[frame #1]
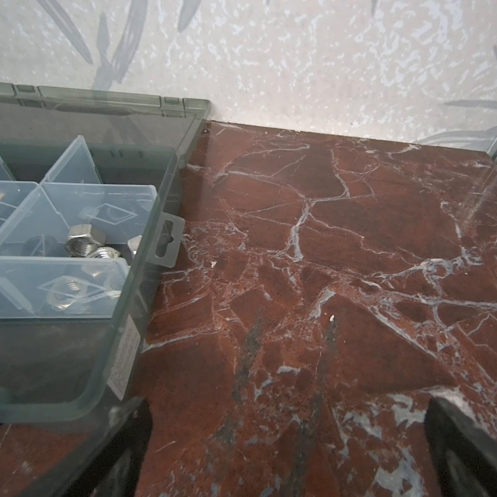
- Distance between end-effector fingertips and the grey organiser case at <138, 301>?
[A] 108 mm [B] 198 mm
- A
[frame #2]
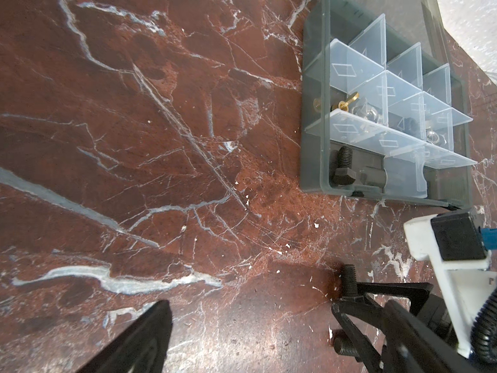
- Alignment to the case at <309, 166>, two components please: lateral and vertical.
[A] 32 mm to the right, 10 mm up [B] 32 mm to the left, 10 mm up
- A
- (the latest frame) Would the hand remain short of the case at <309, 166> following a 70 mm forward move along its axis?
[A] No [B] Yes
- B
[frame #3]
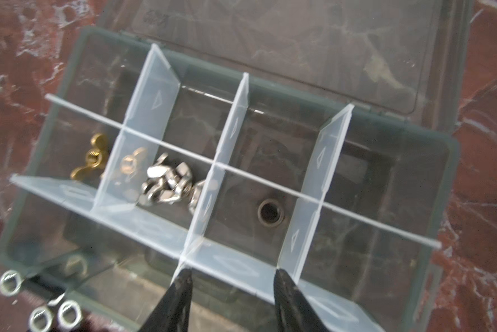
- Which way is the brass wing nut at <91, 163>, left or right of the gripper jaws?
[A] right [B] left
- B
